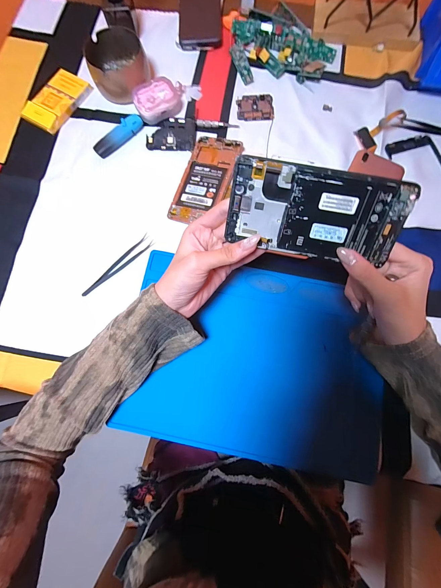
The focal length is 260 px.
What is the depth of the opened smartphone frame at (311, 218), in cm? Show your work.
Edge pixels: (230, 197), (403, 227)
Real span across the view ≈ 15.1 cm
Span in pixels = √((403 − 230)² + (227 − 197)²) = 176 px
Depth = focal length × real span / span in pixels = 260 × 15.1 / 176 = 22.3 cm
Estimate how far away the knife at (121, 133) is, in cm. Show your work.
Edge pixels: (98, 155), (140, 116)
Real span across the view ≈ 8.6 cm
Span in pixels = √((140 − 98)² + (155 − 116)²) = 57 px
Depth = focal length × real span / span in pixels = 260 × 8.6 / 57 = 39.2 cm
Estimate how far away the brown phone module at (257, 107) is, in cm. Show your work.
Edge pixels: (237, 107), (273, 107)
Real span across the view ≈ 5.7 cm
Span in pixels = 273 − 237 = 36 px
Depth = focal length × real span / span in pixels = 260 × 5.7 / 36 = 41.2 cm
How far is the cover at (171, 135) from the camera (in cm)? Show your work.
Edge pixels: (146, 137), (196, 138)
Real span across the view ≈ 7.5 cm
Span in pixels = √((196 − 146)² + (138 − 137)²) = 50 px
Depth = focal length × real span / span in pixels = 260 × 7.5 / 50 = 39.0 cm
